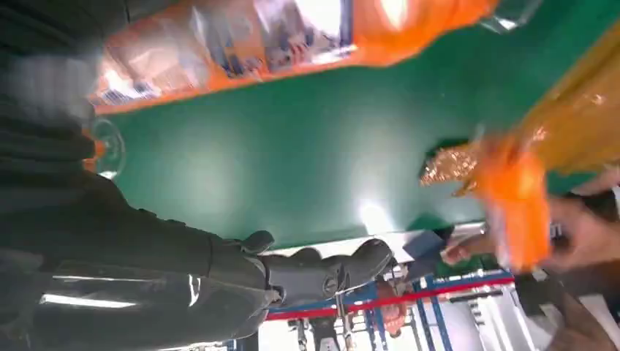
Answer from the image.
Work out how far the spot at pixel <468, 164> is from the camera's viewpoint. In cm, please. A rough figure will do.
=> 53 centimetres or so.
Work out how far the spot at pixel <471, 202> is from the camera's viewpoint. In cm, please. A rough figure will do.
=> 73 centimetres or so.
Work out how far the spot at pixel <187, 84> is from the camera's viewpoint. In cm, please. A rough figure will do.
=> 19 centimetres or so.
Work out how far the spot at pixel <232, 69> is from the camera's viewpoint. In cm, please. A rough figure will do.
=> 19 centimetres or so.
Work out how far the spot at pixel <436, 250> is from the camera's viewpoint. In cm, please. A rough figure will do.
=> 101 centimetres or so.
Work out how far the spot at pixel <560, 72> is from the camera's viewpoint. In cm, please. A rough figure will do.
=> 35 centimetres or so.
